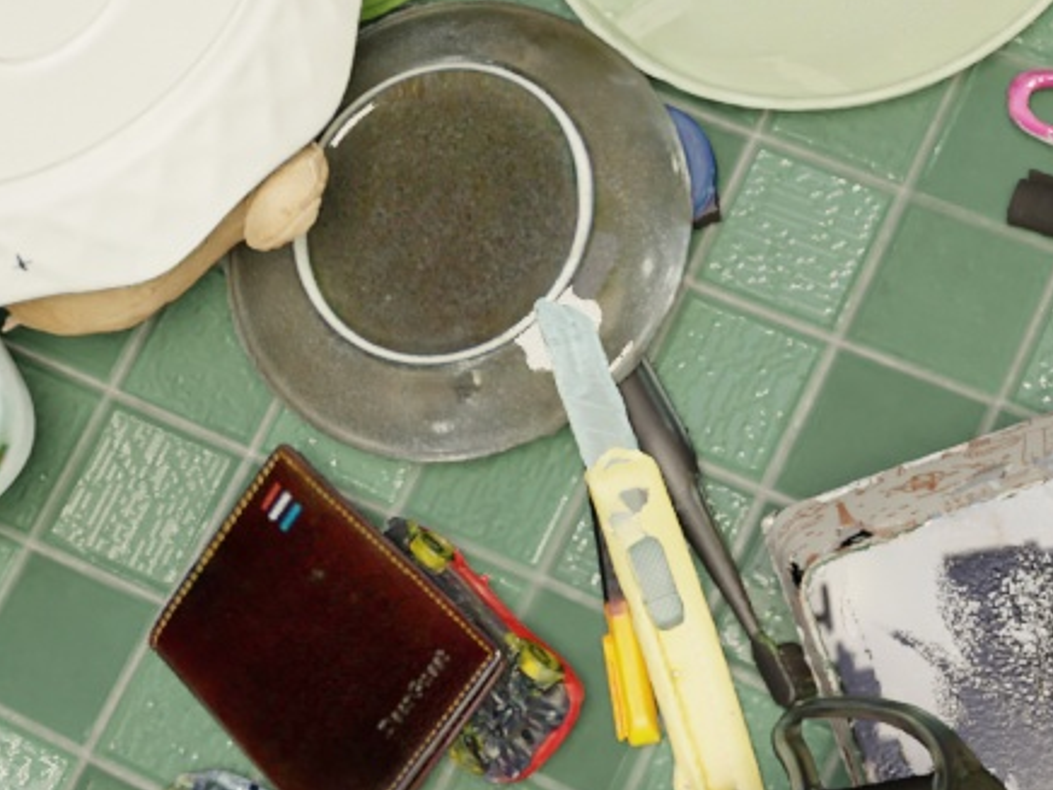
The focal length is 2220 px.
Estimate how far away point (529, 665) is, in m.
0.761
